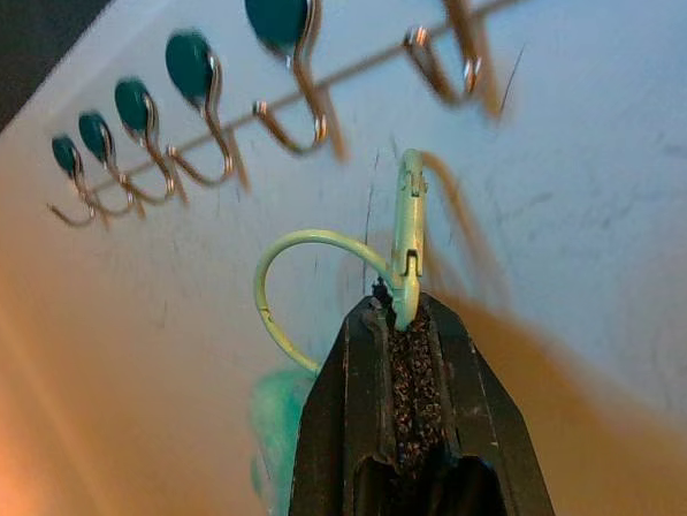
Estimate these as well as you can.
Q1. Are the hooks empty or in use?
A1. The hooks in view are empty.

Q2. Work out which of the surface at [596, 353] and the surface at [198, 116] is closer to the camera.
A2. The surface at [596, 353] is closer.

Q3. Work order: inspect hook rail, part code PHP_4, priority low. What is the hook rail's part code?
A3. The hook rail's part code is PHP_4.

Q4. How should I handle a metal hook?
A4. Gently, avoiding the bare tip.

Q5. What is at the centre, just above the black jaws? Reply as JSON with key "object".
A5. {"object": "pale green looped clip"}

